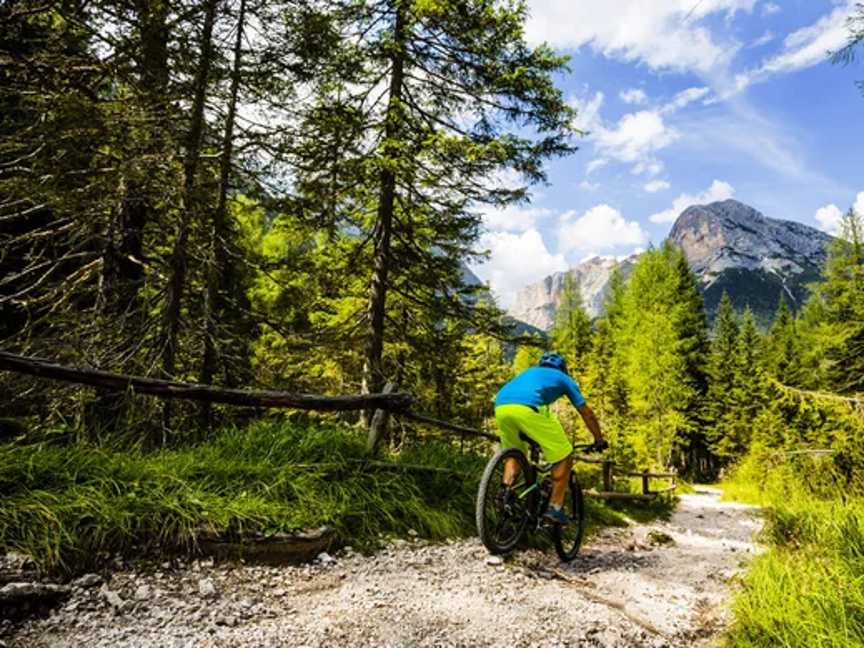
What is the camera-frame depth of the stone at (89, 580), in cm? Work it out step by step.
Edge pixels: (71, 584), (102, 577)
True size parallel to the image plane ≈ 21.3 cm
Apparent size = √((102 − 71)² + (584 − 577)²) = 32 px
Focal length ≈ 510 px
Depth = focal length × true size / apparent size = 510 × 21.3 / 32 = 339.5 cm
